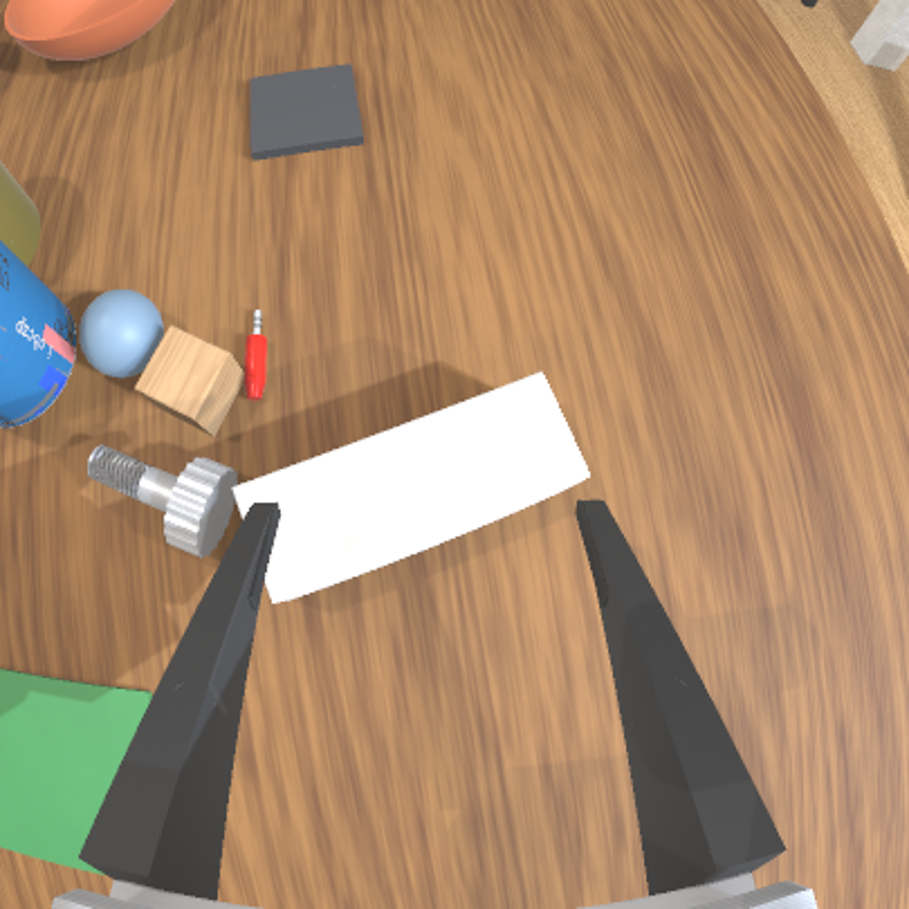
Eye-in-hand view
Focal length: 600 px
The distance from the fingertips to the plug is 0.130 m.
Depth aside, aligning with the tile at (304, 113) needs a move of 0.067 m to the left and 0.084 m up.
Distance from the claw tips to the tile at (50, 757) is estimated at 0.222 m.
Before approaching the ball, the arm must first move 0.128 m to the left and 0.014 m up.
Judging by eye, the ball is 0.228 m from the camera.
The TCP must translate sideways to align with the block at (414, 485), by 0.005 m to the left.
The gripper's remaining advance to be level with the block at (414, 485) is 0.043 m.
